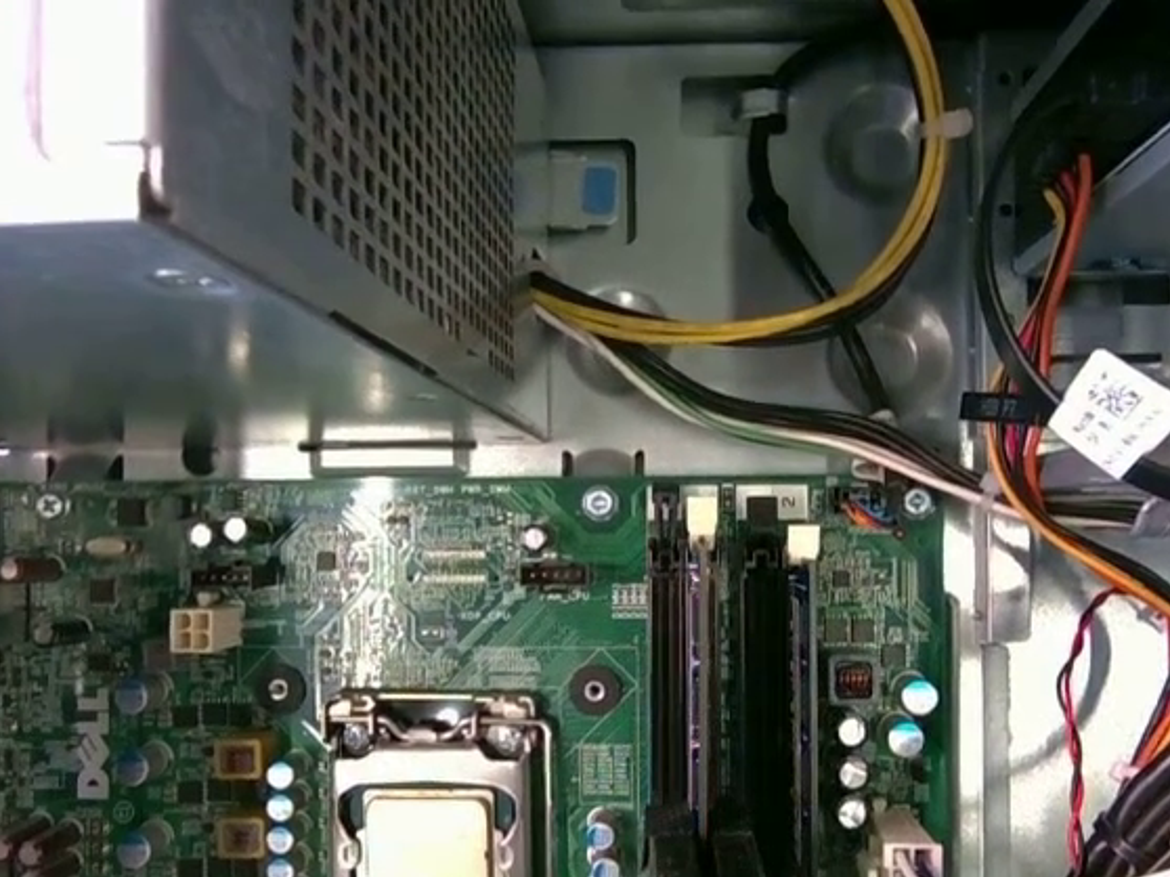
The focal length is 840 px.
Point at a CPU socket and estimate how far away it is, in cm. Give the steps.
Position in the image: (441, 775)
Edge pixels: (331, 828), (549, 819)
Size in the image = sqrt((549 - 331)**2 + (828 - 819)**2) = 218 px
True size ~ 4.9 cm
Depth = focal length * true size / size in the image = 840 * 4.9 / 218 = 18.9 cm
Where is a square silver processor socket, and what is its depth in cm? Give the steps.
Position in the image: (428, 840)
Edge pixels: (359, 860), (493, 860)
Size in the image = 493 - 359 = 134 px
True size ~ 3.1 cm
Depth = focal length * true size / size in the image = 840 * 3.1 / 134 = 19.4 cm
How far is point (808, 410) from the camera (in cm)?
19.1
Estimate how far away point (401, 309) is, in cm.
10.0
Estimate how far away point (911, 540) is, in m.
0.189
